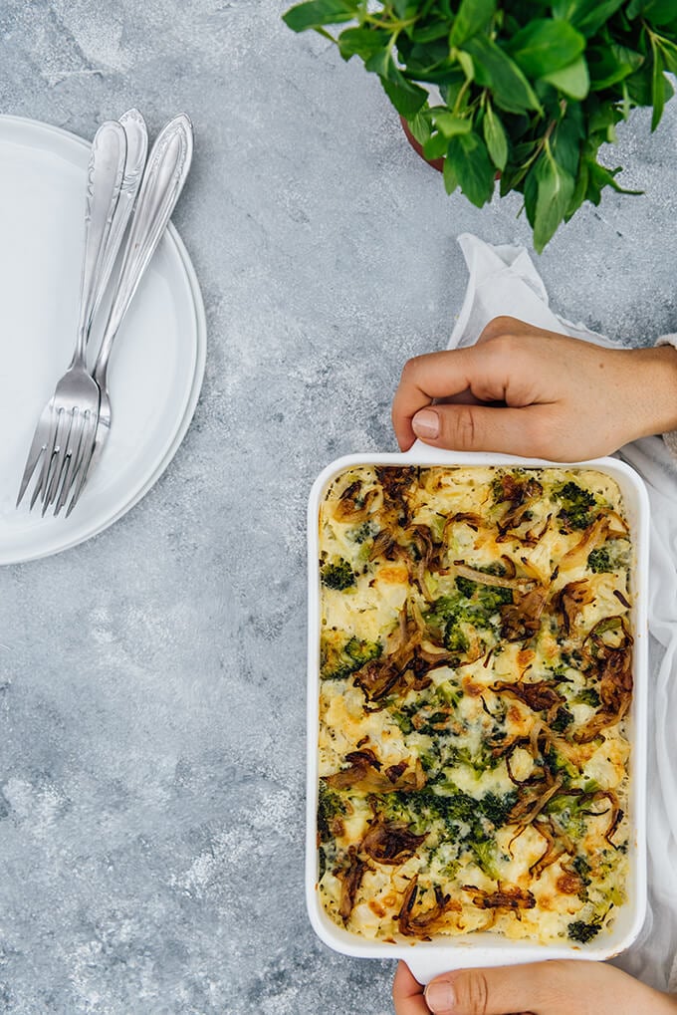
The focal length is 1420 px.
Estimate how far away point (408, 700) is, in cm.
68.8
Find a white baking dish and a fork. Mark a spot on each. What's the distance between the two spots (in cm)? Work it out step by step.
White baking dish: at (488, 941), depth ~ 67.5 cm
Fork: at (110, 261), depth ~ 74.0 cm
Offset in the image plane ~ 38.5 cm
Depth offset = 74.0 - 67.5 = 6.5 cm
Distance = sqrt(offset in the image plane**2 + depth offset**2) = sqrt(38.5**2 + 6.5**2) = 39.0 cm
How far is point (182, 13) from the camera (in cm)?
76.1
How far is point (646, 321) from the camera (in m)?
0.765
